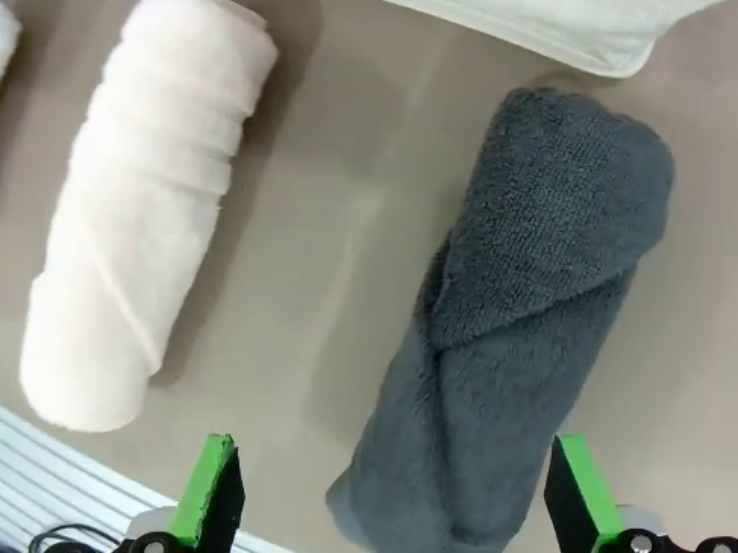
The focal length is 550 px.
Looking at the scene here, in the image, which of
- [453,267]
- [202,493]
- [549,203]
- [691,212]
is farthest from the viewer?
[691,212]

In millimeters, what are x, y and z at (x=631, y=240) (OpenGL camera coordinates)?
(93, 14, -181)

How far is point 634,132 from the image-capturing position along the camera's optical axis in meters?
0.179

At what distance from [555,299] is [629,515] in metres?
0.097

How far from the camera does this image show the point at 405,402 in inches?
8.08

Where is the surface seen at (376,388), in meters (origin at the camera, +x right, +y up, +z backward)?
(0.004, -0.056, -0.274)

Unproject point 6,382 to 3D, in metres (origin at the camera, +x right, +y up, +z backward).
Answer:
(-0.254, -0.069, -0.321)

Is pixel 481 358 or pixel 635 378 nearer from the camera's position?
pixel 481 358

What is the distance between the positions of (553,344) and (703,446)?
146mm

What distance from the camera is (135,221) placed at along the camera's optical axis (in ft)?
0.717

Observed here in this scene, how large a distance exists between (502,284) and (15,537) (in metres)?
0.710

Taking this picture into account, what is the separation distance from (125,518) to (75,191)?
0.433m

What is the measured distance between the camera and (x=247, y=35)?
0.213 metres

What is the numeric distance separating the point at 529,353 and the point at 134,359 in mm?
177

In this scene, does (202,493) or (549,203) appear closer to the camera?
(202,493)

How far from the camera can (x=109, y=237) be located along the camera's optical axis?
21.6cm

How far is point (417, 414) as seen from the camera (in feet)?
0.662

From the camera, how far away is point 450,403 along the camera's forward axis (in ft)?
0.654

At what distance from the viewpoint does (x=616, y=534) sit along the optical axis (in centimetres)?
9.1

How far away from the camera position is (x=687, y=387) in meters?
0.248

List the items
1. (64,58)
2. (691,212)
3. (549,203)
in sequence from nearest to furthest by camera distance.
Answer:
1. (549,203)
2. (691,212)
3. (64,58)

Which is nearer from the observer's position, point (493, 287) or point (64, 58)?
point (493, 287)

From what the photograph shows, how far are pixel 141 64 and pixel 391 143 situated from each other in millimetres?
119
